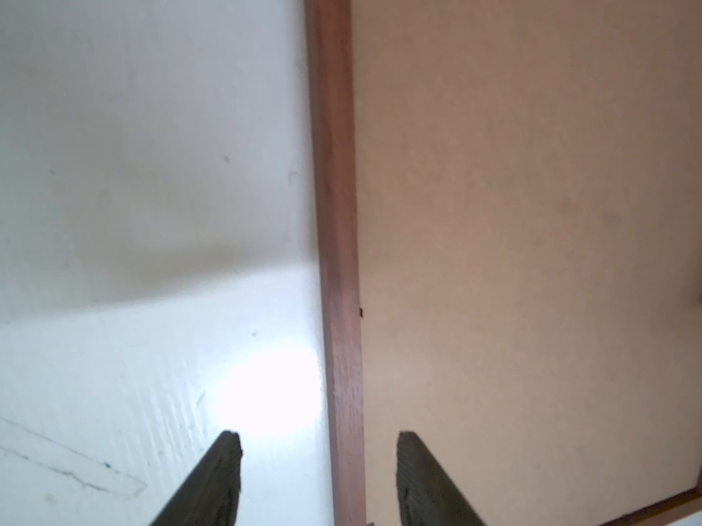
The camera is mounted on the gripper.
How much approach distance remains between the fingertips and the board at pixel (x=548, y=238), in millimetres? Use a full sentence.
In the gripper's forward direction, the gap from the tips to the board at pixel (x=548, y=238) measures 106 mm.

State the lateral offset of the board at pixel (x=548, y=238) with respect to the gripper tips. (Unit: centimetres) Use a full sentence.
The lateral move that lines the hand up with the board at pixel (x=548, y=238) is 13.6 cm right.

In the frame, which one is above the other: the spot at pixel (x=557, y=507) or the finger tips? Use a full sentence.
In the frame, the finger tips are above the spot at pixel (x=557, y=507).

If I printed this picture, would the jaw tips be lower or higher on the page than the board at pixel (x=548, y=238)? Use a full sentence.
The jaw tips are lower in the picture.

